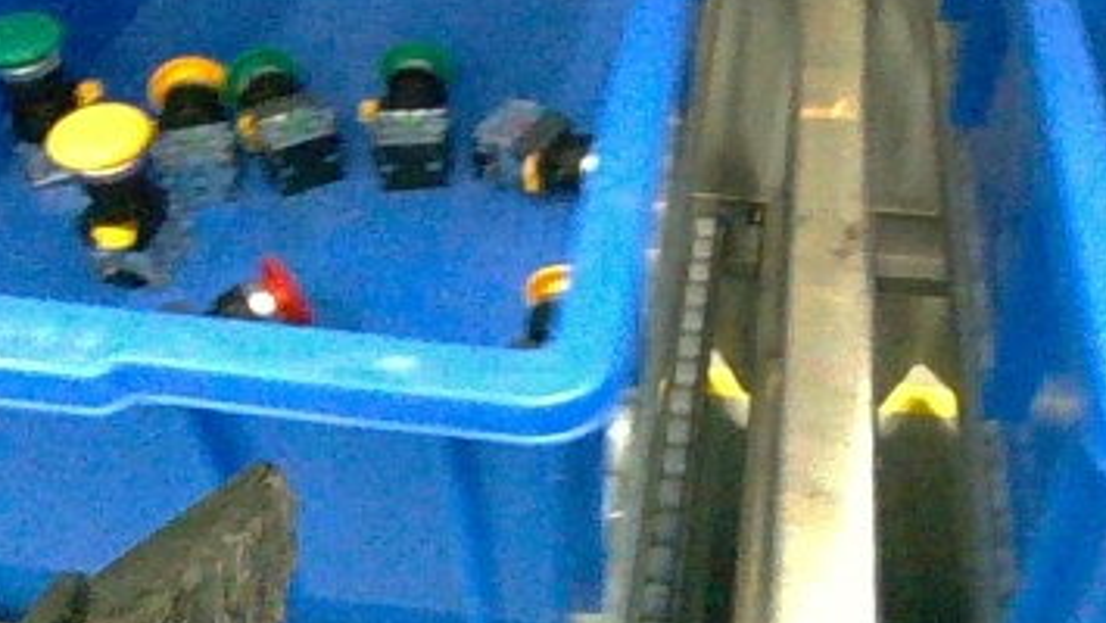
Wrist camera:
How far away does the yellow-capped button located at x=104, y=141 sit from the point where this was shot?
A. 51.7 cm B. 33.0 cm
A
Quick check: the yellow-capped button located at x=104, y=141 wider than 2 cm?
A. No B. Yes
B
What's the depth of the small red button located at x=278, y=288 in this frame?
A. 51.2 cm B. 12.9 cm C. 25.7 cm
A
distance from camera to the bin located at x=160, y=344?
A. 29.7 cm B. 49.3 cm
A
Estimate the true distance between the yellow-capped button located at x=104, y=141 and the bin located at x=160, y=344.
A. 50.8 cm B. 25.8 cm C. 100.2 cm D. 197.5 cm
B
